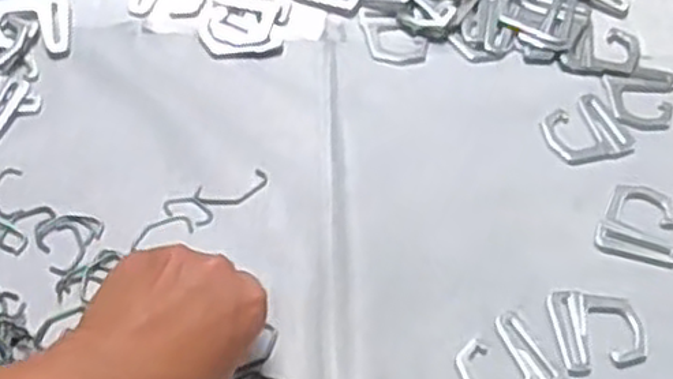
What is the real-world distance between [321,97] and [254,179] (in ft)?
0.254

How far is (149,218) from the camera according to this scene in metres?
0.523

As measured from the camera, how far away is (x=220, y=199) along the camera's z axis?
0.531 metres

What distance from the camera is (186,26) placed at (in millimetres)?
604

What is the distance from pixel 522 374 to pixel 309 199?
157mm

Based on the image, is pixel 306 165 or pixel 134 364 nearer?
pixel 134 364

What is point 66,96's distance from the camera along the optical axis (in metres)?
0.565

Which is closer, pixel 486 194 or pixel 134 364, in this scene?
pixel 134 364

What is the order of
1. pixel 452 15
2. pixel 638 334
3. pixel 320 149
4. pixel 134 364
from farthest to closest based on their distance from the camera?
pixel 452 15, pixel 320 149, pixel 638 334, pixel 134 364

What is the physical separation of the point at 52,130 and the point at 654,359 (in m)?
0.378

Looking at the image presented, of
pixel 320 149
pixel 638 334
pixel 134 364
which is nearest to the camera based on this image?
pixel 134 364

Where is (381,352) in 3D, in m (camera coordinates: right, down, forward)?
(0.025, 0.089, 0.490)

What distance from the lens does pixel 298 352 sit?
19.05 inches

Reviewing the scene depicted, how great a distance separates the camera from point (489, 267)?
0.520m

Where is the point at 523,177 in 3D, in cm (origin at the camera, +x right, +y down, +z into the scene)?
(11.5, -0.7, 55.4)

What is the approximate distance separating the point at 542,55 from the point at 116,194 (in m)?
0.296

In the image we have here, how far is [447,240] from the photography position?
0.527 m

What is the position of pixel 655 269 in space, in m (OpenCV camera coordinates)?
(0.186, 0.047, 0.529)

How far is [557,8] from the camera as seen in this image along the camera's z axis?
24.53 inches

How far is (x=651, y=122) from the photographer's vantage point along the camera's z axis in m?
0.588

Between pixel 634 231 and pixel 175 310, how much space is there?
29.2 centimetres

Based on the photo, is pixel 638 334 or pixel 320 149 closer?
pixel 638 334

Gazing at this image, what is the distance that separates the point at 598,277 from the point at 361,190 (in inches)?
5.78
